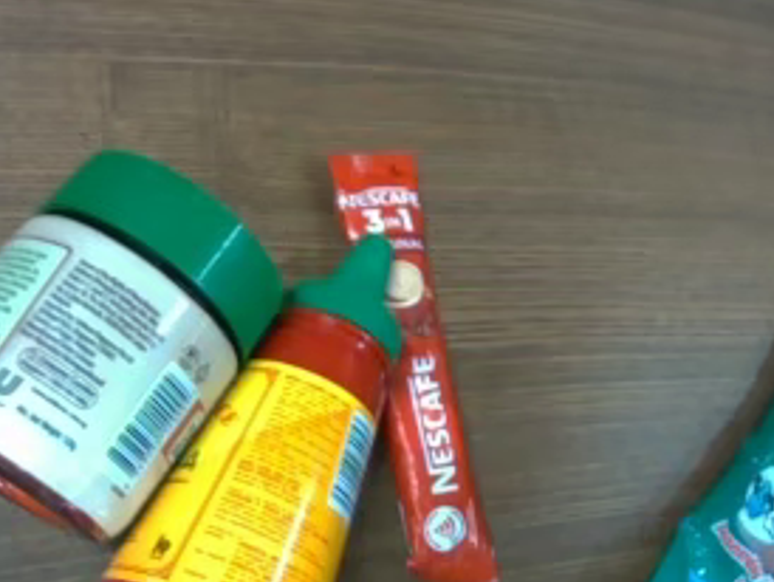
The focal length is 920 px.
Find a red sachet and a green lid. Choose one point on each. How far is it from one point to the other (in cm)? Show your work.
Red sachet: at (371, 176), depth ≈ 31.6 cm
Green lid: at (128, 193), depth ≈ 22.6 cm
Offset across the image ≈ 5.7 cm
Depth offset = 31.6 − 22.6 = 9.0 cm
Total distance = √(offset across the image² + depth offset²) = √(5.7² + 9.0²) = 10.7 cm
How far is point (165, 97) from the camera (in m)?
0.30
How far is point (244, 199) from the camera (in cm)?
30.5
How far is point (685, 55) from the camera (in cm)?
40.6
